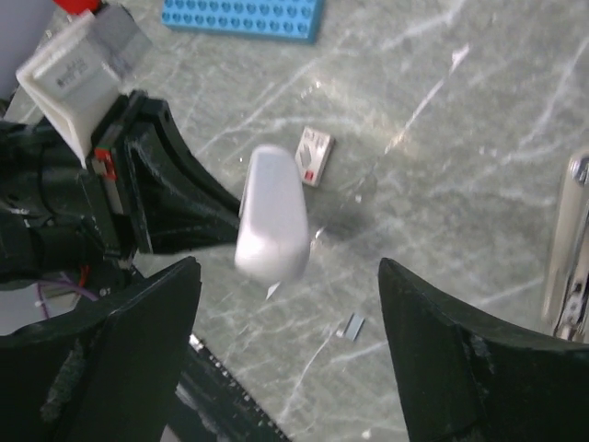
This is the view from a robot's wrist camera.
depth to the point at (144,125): 8.2 inches
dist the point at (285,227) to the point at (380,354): 10.8 inches
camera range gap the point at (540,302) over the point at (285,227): 6.8 inches
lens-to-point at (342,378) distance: 15.0 inches
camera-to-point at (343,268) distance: 14.9 inches
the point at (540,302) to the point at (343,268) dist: 7.1 inches
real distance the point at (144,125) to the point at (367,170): 8.8 inches
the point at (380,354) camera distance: 14.4 inches
